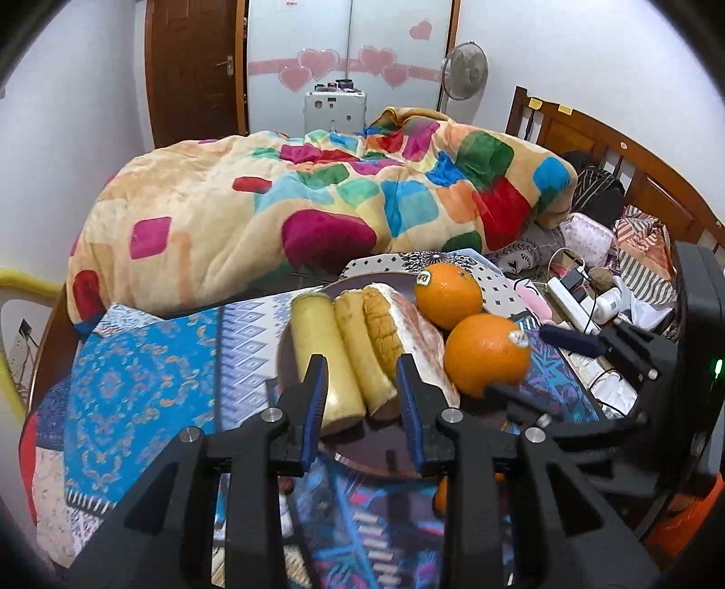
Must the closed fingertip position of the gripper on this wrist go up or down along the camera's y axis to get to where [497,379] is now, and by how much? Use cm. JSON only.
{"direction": "down", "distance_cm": 2.3}

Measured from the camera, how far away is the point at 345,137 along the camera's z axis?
2.977 feet

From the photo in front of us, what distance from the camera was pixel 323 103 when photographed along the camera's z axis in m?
1.322

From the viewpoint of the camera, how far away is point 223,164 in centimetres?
62.0

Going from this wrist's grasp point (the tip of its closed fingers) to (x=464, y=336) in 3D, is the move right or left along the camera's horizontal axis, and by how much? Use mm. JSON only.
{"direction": "right", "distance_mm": 70}

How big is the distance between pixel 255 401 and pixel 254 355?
45 millimetres

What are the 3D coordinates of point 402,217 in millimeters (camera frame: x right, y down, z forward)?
(74, -143, 521)

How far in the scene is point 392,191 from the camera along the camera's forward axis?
0.534m

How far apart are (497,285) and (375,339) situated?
0.632 feet

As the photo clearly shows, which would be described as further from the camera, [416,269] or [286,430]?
[416,269]

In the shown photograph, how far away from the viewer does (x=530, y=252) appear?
60.3 cm

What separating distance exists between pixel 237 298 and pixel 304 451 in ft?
1.288

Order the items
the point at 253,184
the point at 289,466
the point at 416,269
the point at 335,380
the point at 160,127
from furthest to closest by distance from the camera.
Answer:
the point at 160,127, the point at 253,184, the point at 416,269, the point at 335,380, the point at 289,466

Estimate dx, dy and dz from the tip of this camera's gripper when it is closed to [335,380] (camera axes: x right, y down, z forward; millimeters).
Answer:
(-17, 20, 35)

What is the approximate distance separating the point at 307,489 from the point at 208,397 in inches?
4.33

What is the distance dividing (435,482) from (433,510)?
0.071 feet

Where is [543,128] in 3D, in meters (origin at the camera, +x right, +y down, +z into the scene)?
(0.954, -0.864, 1.059)

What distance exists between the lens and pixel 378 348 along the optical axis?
0.177 meters

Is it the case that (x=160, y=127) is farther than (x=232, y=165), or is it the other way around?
(x=160, y=127)

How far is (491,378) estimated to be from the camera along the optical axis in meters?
0.163

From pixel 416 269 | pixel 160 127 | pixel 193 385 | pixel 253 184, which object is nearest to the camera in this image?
pixel 193 385

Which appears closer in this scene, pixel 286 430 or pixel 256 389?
pixel 286 430

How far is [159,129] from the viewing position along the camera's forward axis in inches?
65.16

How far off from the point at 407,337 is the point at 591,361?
0.253m

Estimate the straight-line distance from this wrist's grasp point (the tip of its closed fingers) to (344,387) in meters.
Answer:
0.042

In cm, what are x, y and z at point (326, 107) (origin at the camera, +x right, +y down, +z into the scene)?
(-21.1, -105.9, 133.7)

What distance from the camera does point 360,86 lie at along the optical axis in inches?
61.69
